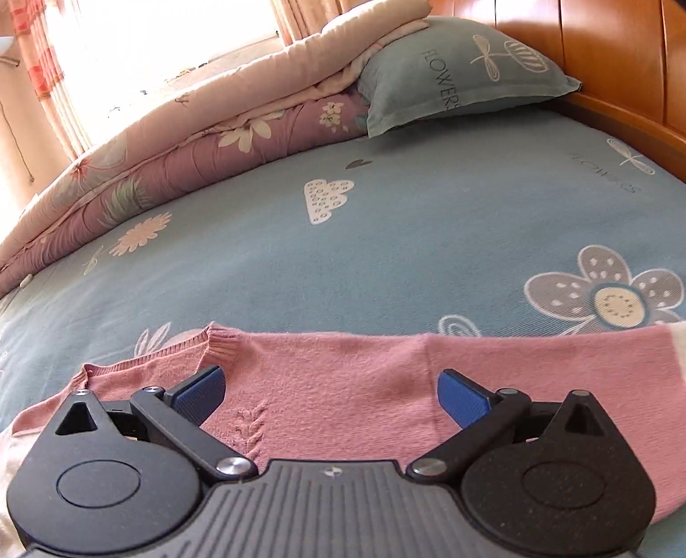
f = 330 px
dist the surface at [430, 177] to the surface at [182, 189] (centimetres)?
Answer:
That's roughly 53.5 cm.
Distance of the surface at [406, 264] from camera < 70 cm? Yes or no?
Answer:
Yes
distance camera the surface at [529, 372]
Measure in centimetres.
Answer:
Close to 17.0 cm.
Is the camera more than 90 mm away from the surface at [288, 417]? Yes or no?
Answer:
Yes
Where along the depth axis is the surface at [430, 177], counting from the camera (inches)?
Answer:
About 15.8 in from the camera.
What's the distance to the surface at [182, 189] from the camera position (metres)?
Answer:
The surface at [182, 189] sits about 0.655 m away.
